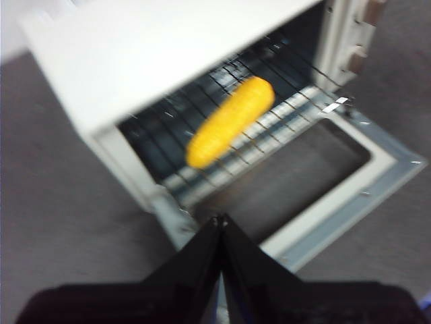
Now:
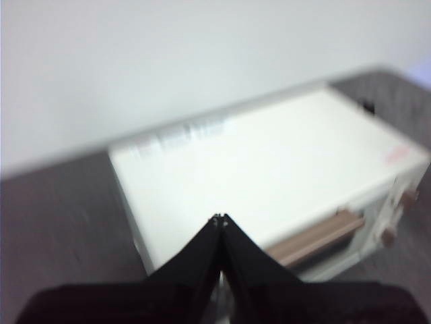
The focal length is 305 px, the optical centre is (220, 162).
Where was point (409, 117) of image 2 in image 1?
out of view
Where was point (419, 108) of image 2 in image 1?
out of view
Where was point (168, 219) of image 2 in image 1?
[85, 76]
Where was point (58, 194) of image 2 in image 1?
[16, 99]
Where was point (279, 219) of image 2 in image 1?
[208, 51]
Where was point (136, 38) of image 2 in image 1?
out of view
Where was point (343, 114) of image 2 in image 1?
out of view
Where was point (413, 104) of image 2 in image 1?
out of view
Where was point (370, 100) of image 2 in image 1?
out of view
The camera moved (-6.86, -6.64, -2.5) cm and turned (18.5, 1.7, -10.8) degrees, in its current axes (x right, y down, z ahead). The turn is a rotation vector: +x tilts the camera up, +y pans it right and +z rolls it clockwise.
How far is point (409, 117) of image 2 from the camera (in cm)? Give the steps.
Same point in image 1: out of view, so can't triangulate
Depth by eye ≈ 81.1 cm
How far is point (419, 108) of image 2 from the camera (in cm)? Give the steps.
Same point in image 1: out of view, so can't triangulate
Depth by eye ≈ 84.1 cm
